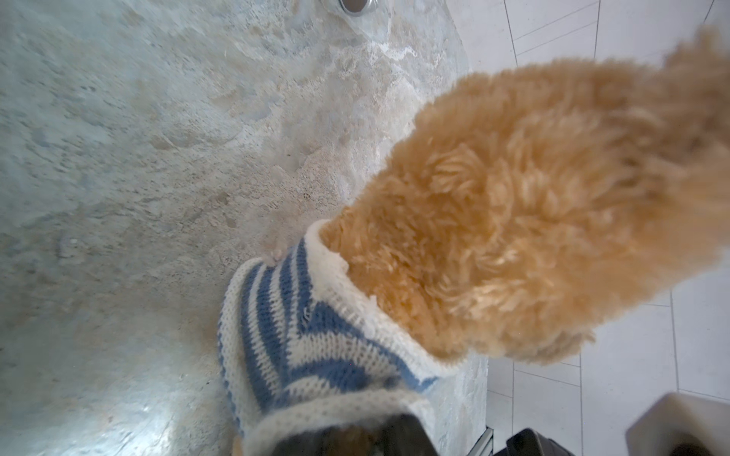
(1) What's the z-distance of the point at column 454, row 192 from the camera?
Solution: 70mm
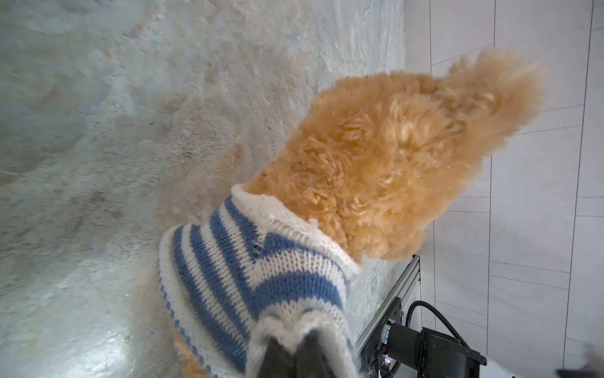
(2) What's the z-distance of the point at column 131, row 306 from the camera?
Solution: 138mm
